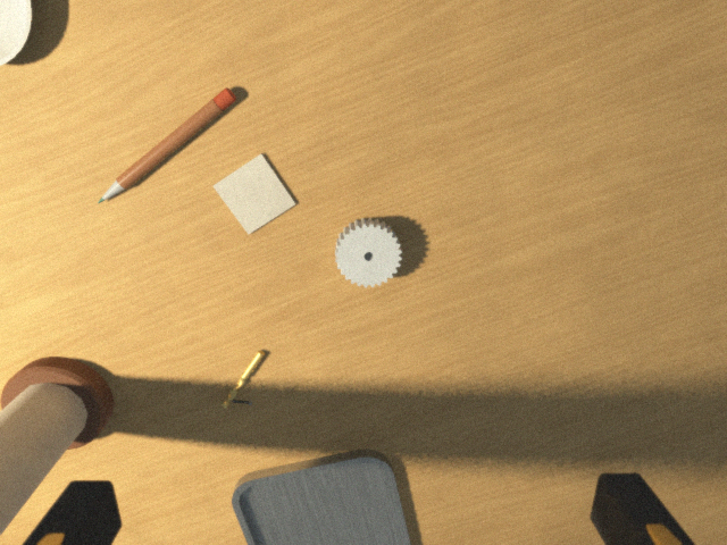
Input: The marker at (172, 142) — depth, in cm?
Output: 34.9 centimetres.
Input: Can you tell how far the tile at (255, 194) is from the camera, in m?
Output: 0.373 metres.
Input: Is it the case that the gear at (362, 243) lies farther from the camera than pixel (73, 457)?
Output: No.
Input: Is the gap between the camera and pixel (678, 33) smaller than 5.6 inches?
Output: No.
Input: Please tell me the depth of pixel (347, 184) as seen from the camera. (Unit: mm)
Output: 377 millimetres.
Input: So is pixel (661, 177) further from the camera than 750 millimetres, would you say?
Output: No.
